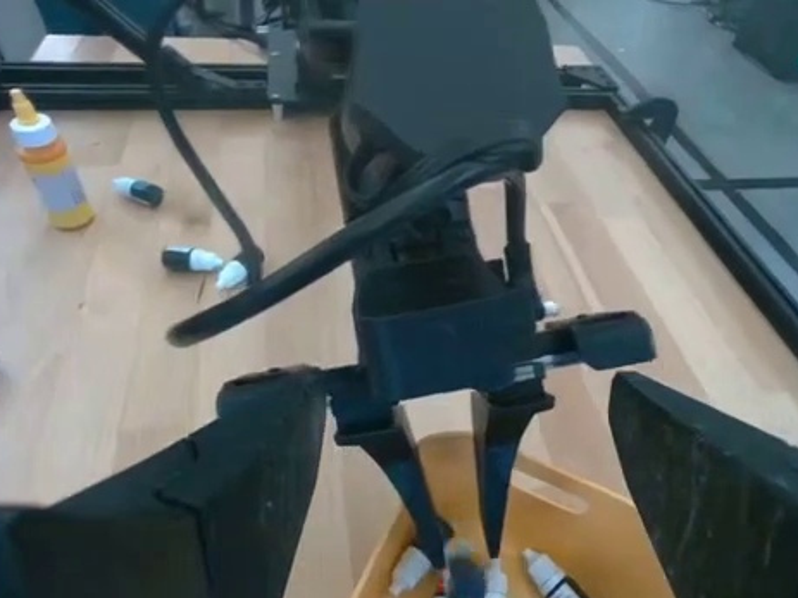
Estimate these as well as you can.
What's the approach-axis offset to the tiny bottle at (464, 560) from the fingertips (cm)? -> Around 14.8 centimeters to go.
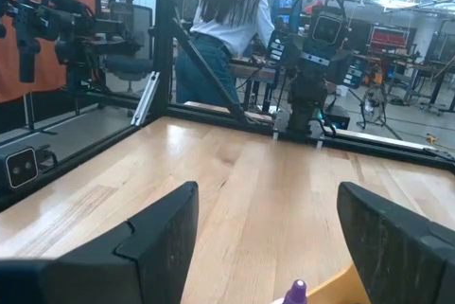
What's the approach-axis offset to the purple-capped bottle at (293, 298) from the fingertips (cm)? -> Around 2.1 centimeters to go.
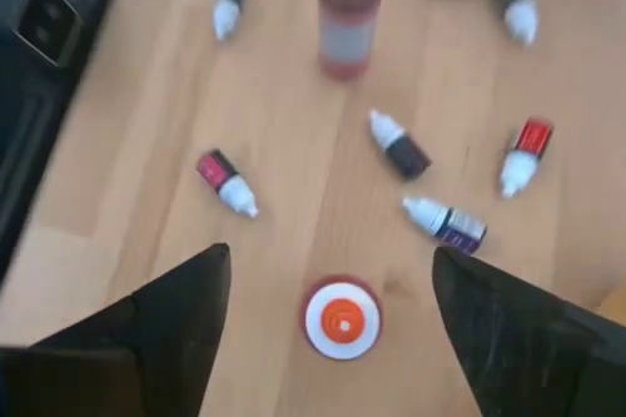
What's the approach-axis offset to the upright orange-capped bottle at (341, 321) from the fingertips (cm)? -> Around 9.8 centimeters to go.
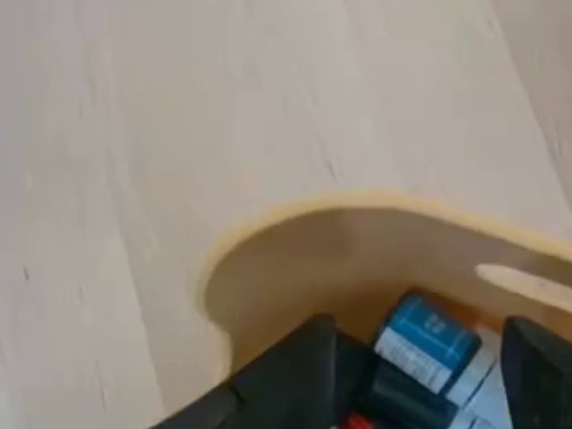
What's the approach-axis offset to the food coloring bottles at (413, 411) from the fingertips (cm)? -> Around 2.6 centimeters to go.
